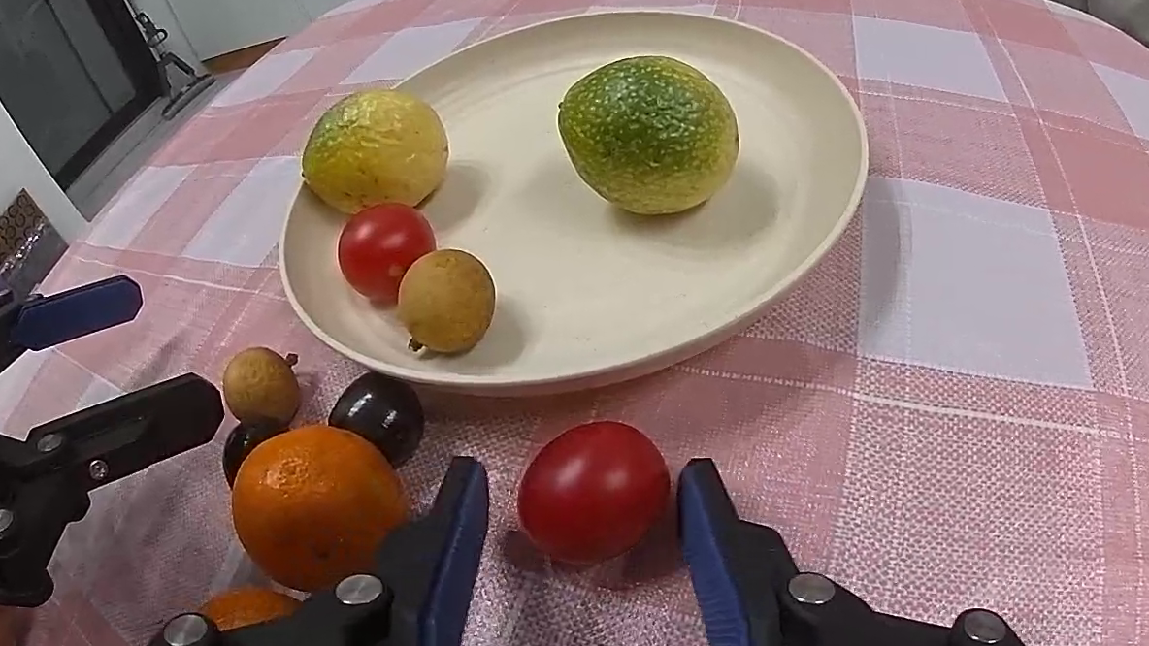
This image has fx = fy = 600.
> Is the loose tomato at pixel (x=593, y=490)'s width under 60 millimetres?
Yes.
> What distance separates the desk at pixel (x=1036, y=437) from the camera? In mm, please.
From the lens, the desk at pixel (x=1036, y=437) is about 115 millimetres away.
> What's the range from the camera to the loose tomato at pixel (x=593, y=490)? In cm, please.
The loose tomato at pixel (x=593, y=490) lies at roughly 11 centimetres from the camera.
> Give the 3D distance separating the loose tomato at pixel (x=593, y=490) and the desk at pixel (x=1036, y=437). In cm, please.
The estimated distance from the desk at pixel (x=1036, y=437) to the loose tomato at pixel (x=593, y=490) is 11 centimetres.
